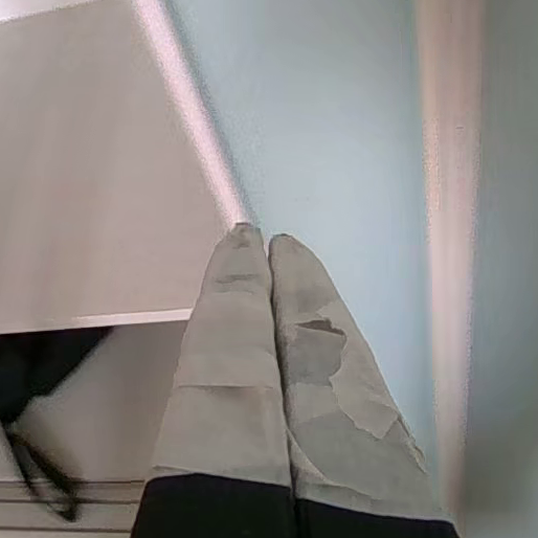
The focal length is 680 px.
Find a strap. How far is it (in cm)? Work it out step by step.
Pixel: (60, 499)
Edges: (7, 445), (78, 512)
Span in the image = sqrt((78 - 7)^2 + (512 - 445)^2) = 98 px
True span: about 15.3 cm
Distance from the camera = focal length * true span / span in the image = 680 * 15.3 / 98 = 106.2 cm
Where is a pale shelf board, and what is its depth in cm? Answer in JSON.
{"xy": [4, 215], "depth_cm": 70.4}
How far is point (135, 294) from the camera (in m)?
0.602
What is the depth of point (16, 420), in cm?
108.9
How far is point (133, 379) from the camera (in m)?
1.095
